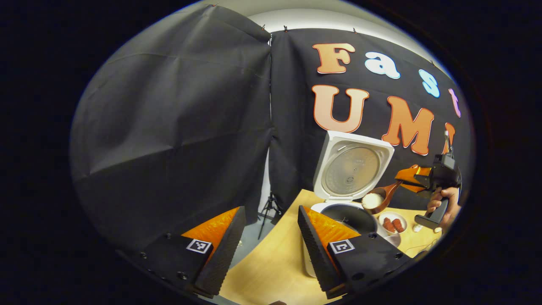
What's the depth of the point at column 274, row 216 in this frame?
125.1 centimetres

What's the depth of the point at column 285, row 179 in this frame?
103.6 centimetres

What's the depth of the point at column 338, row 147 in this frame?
33.2 centimetres

